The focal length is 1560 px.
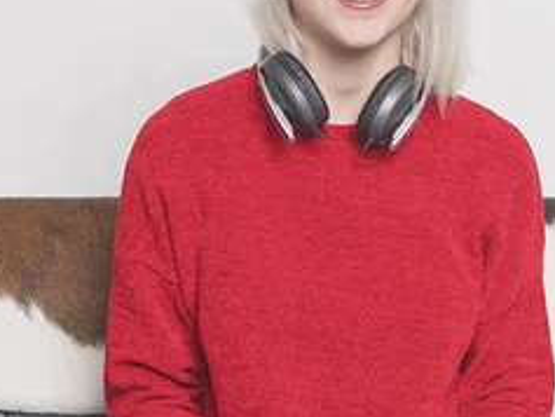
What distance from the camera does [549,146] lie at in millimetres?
2525

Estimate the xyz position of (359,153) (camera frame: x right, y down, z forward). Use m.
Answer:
(0.10, -0.07, 1.91)

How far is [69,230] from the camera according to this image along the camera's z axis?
2127 millimetres

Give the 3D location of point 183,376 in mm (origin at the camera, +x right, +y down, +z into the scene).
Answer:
(-113, 203, 1911)

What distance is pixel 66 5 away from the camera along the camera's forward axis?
251 centimetres

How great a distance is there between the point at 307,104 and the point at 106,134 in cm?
79

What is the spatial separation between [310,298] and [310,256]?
0.17 ft

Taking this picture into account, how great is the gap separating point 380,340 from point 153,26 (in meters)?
0.84

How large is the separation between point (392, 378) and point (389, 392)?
0.06 ft

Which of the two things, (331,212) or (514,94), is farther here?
(514,94)

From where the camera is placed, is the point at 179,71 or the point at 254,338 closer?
the point at 254,338

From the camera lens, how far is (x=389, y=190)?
190 centimetres

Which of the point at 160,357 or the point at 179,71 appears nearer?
the point at 160,357

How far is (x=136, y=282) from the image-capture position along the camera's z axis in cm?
191

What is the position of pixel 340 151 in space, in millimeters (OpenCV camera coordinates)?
(77, -70, 1906)

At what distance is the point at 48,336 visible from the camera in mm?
2088

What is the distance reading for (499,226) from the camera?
6.30ft

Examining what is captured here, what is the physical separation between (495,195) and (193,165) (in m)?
0.38

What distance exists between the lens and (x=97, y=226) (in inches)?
83.6

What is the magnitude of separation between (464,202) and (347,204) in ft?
0.49

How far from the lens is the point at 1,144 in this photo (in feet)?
8.39
